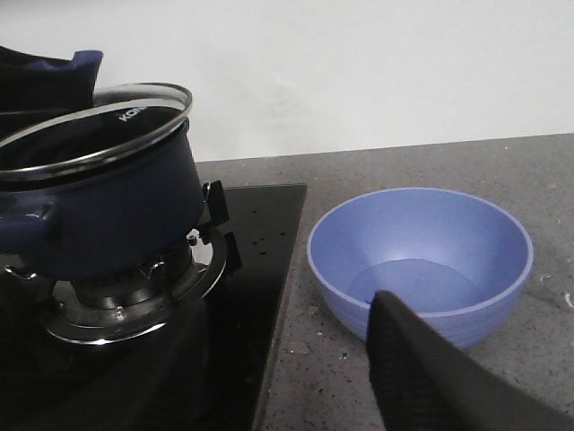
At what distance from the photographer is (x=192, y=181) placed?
0.38 meters

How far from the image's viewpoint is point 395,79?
584mm

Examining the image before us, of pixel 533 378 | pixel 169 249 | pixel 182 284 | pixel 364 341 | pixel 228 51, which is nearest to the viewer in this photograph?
pixel 533 378

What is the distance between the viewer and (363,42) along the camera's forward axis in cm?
56.6

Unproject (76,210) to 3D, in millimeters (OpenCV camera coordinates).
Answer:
(-146, 3, 303)

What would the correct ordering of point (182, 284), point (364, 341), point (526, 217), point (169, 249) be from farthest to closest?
point (526, 217) > point (182, 284) > point (169, 249) > point (364, 341)

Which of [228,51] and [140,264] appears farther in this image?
[228,51]

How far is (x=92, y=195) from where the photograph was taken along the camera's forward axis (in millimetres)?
302

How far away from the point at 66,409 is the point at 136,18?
0.61 meters

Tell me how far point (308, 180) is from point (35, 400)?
1.213ft

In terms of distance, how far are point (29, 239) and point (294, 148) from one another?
41.6 cm

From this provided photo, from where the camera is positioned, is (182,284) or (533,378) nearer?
(533,378)

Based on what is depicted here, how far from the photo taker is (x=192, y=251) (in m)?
0.44

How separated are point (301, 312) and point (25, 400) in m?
0.21

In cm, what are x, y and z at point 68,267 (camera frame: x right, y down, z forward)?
(-16.4, 4.5, 32.8)

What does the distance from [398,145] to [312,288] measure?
31.7cm

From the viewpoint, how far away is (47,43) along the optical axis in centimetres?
61.9

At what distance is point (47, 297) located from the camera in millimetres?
409

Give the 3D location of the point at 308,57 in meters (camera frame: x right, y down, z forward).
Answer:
(0.023, -0.197, 0.583)

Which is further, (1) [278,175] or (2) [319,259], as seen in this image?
(1) [278,175]

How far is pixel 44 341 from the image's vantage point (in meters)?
0.37

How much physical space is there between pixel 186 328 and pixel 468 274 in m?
0.31

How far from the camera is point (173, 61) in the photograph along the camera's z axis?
1.997 ft
